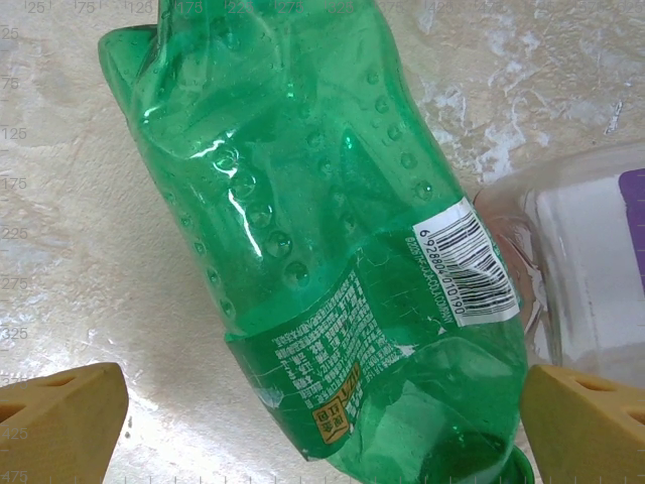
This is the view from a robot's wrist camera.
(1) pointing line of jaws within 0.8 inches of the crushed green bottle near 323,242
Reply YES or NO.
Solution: NO.
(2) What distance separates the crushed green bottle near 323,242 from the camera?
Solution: 3.1 inches, roughly.
